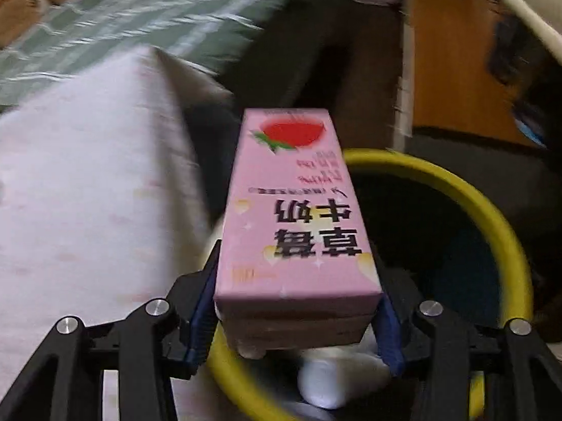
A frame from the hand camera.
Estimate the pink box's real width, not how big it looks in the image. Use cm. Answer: approx. 4.6cm
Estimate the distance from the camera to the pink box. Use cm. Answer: approx. 8.2cm
